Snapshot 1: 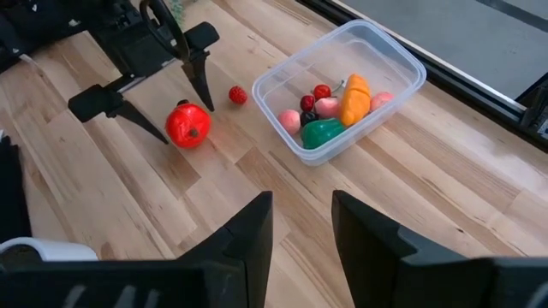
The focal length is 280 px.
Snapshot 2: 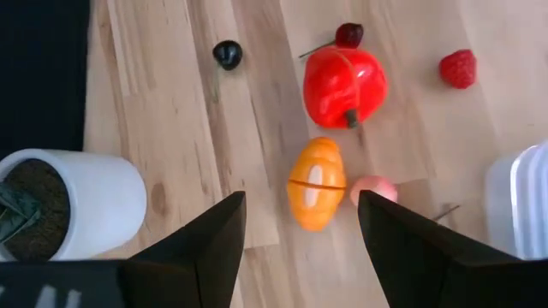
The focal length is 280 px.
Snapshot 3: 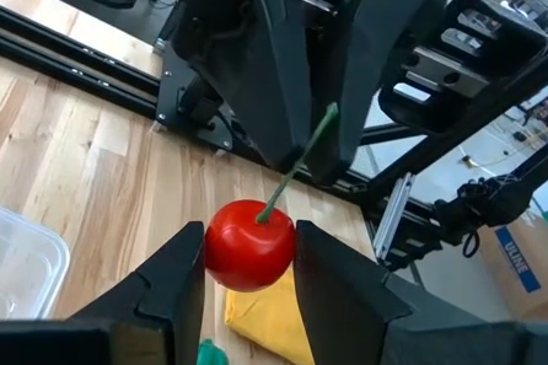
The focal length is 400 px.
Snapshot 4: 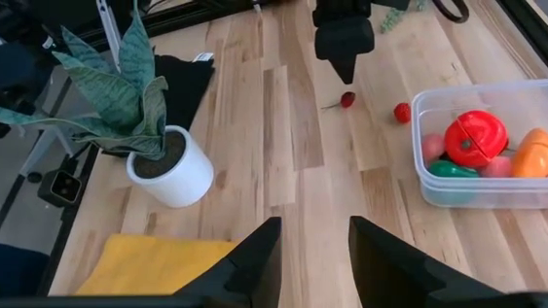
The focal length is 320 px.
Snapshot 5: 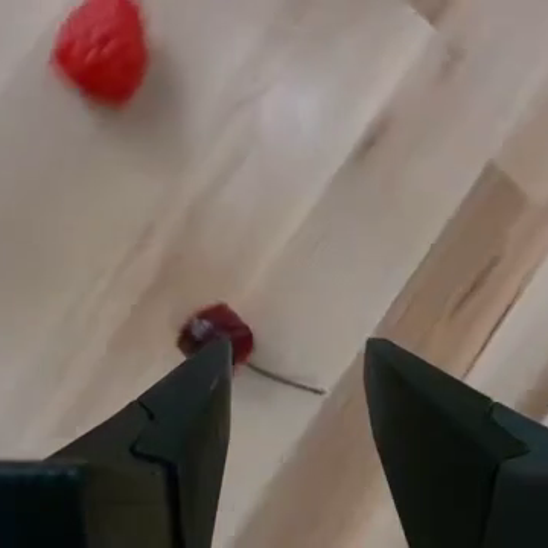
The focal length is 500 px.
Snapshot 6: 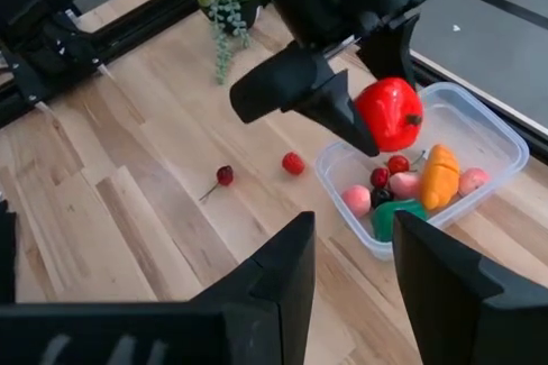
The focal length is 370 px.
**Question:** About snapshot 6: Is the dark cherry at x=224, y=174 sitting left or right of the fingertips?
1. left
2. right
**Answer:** 1

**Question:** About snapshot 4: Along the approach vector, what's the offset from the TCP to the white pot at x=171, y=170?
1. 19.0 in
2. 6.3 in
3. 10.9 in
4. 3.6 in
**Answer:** 3

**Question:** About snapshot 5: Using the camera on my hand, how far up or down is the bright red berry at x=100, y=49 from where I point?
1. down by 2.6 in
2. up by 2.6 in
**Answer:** 2

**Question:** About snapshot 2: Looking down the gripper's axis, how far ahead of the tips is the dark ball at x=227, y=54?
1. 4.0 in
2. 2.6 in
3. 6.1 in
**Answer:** 3

